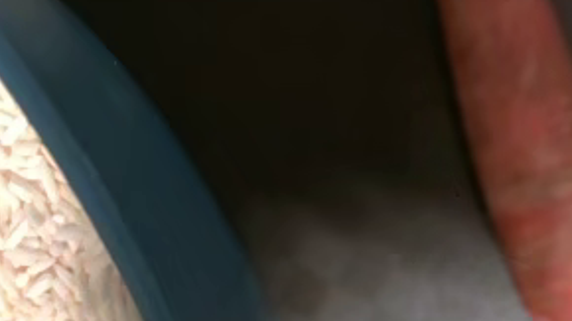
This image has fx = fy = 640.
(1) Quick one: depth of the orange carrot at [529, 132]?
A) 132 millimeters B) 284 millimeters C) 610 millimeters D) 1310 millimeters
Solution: A) 132 millimeters
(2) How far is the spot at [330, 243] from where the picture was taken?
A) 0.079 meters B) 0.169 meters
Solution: B) 0.169 meters
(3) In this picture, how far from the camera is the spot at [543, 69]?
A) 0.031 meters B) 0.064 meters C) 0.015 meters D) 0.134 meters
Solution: D) 0.134 meters
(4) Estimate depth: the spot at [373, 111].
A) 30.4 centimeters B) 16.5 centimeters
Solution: B) 16.5 centimeters
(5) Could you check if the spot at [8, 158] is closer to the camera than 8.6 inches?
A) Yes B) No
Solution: A) Yes
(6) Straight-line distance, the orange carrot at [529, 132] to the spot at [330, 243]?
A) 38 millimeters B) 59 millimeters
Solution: B) 59 millimeters
